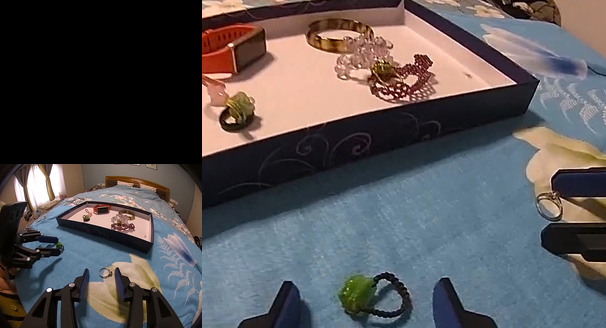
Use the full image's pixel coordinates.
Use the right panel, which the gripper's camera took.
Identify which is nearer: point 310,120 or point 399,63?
point 310,120

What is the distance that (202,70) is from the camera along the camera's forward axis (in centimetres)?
20.9

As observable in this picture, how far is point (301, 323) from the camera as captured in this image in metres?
0.11

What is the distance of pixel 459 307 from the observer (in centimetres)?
9.4

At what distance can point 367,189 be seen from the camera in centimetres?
16.8

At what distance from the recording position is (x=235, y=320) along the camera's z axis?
4.18 inches

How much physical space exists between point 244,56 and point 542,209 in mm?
227

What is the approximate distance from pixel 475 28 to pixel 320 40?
0.688 feet

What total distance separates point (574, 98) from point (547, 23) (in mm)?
299

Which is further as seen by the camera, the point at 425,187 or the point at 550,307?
the point at 425,187

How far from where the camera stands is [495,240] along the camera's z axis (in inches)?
6.35

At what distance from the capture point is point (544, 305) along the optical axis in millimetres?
139

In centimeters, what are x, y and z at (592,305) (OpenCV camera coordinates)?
(9.9, 6.8, 14.3)

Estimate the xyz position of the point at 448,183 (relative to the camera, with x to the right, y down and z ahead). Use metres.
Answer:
(0.024, 0.010, 0.184)

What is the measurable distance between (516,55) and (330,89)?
0.752 feet

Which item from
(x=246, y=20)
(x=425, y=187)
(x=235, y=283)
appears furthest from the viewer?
(x=246, y=20)

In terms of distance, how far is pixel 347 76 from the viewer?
24.5cm
